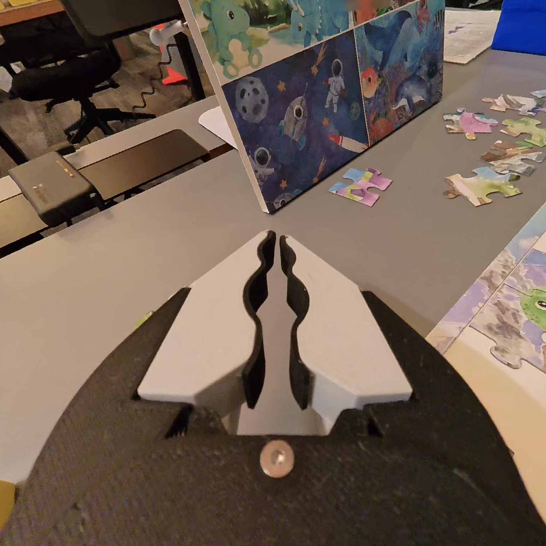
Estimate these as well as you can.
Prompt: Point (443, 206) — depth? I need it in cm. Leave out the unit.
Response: 24.8

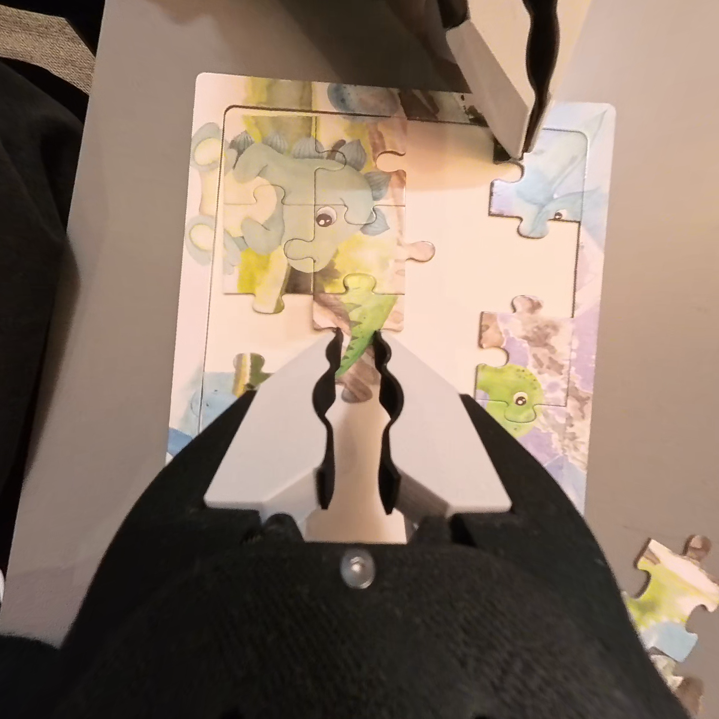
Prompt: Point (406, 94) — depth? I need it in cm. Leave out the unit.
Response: 15.6

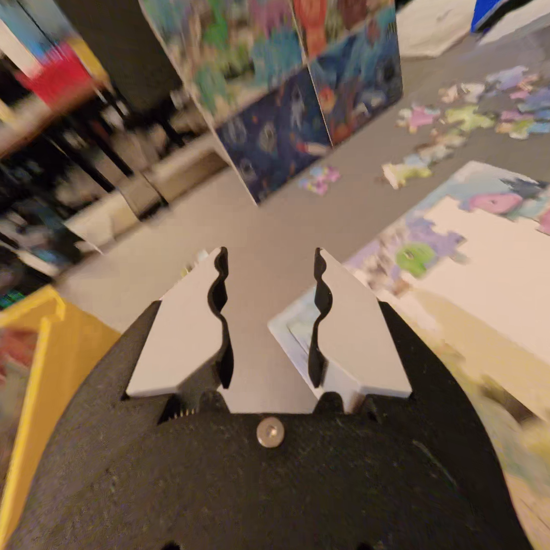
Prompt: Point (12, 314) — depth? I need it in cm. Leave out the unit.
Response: 20.8

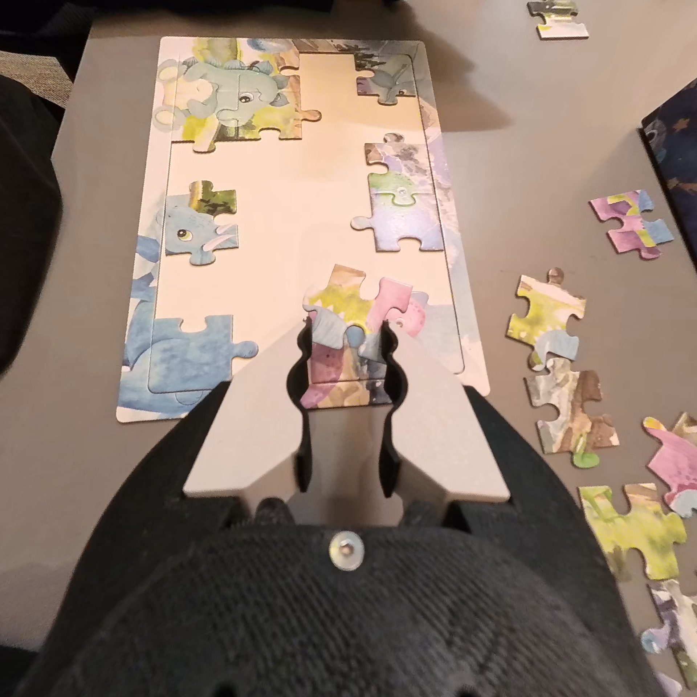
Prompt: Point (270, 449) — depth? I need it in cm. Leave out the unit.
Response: 7.2

